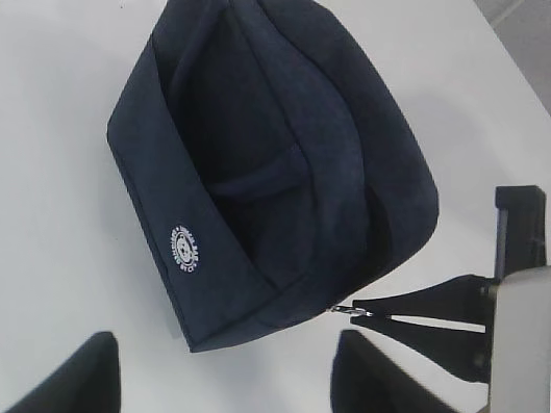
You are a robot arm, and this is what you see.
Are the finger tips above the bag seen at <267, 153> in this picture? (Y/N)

N

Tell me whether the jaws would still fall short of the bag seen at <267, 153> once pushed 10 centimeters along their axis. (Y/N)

Y

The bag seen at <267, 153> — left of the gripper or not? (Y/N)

N

